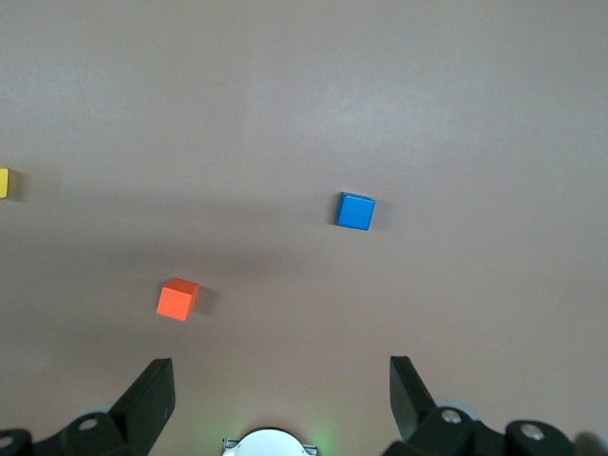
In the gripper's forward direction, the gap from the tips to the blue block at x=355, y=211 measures 43 cm.
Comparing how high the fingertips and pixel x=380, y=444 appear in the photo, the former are higher.
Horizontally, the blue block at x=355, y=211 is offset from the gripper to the right.
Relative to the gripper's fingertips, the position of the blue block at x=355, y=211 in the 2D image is higher.
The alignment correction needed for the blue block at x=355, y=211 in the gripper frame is 9 cm right and 4 cm up.
